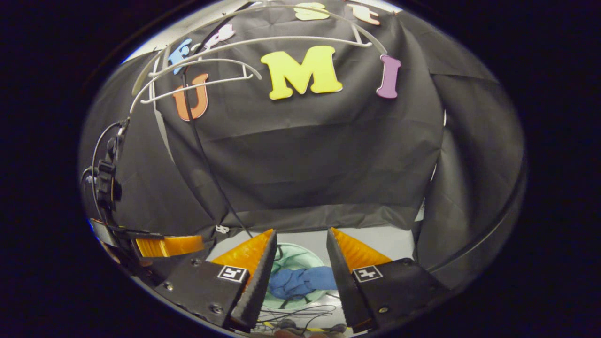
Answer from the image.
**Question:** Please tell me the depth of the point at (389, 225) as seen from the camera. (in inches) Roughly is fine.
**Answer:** Roughly 40 inches.

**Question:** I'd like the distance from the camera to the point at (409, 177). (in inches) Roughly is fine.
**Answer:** The camera is 29 inches from the point at (409, 177).

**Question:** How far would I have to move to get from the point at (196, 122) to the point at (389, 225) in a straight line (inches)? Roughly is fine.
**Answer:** About 63 inches.

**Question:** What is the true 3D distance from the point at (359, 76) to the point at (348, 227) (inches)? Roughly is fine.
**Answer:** About 47 inches apart.

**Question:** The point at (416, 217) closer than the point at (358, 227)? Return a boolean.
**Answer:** True

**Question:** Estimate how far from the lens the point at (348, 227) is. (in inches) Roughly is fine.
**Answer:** I'd say 45 inches.

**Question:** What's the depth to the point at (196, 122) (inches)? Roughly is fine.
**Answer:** The depth is 26 inches.

